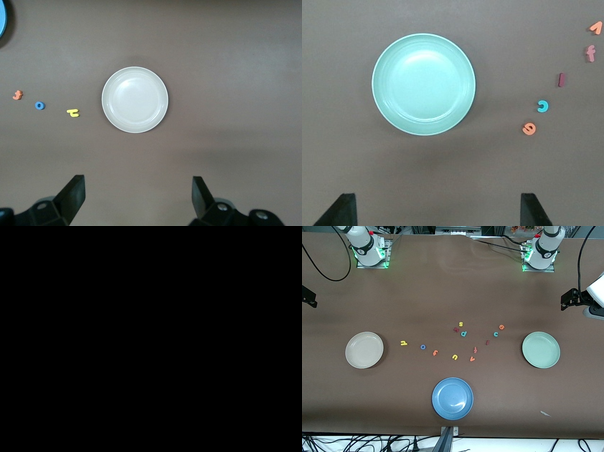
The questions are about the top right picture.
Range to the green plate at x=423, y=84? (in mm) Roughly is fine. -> 549mm
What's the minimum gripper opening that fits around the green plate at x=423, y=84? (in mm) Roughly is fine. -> 198mm
